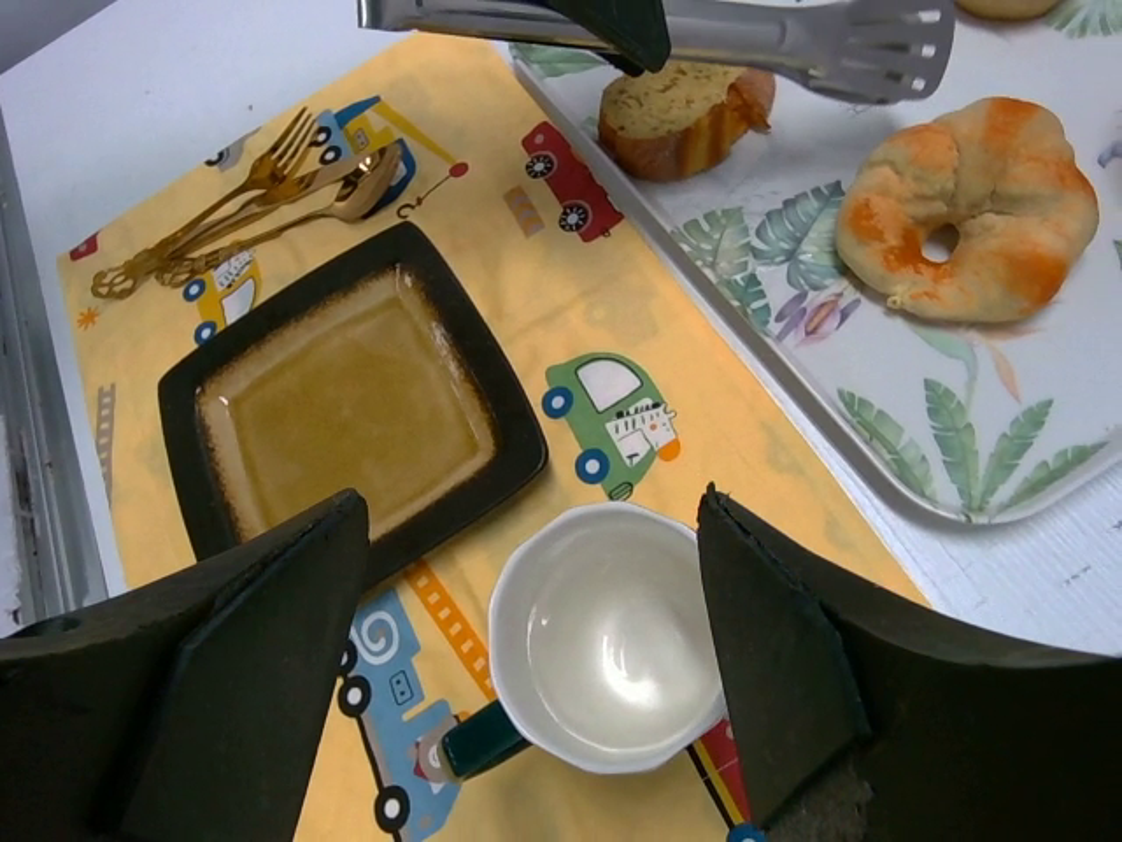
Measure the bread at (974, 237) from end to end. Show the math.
Actual span: about 10.5 cm
Edge pixels: (918, 125), (1016, 321)
Span in the image = sqrt((1016 - 918)^2 + (321 - 125)^2) = 219 px
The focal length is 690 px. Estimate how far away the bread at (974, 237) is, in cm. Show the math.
Distance = focal length * actual span / span in the image = 690 * 10.5 / 219 = 33.1 cm
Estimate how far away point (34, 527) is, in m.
0.437
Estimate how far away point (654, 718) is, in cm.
22.7
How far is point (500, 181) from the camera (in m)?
0.445
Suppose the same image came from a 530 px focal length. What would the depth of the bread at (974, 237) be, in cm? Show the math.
Distance = focal length * actual span / span in the image = 530 * 10.5 / 219 = 25.4 cm
